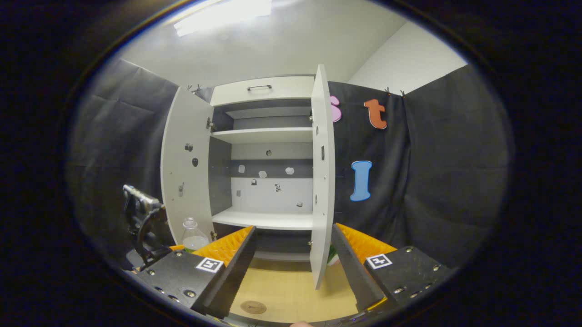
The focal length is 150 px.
The camera sees the point at (179, 144) at a depth of 37 centimetres.
The z-distance from the camera to the point at (363, 100) is 88 centimetres.
The point at (179, 144) and the point at (363, 100) are 114 centimetres apart.
Looking at the point at (361, 118) and the point at (238, 257), the one further back is the point at (361, 118).
The point at (233, 93) appears at a camera distance of 55 centimetres.
In this image, the depth of the point at (281, 175) is roughly 79 centimetres.
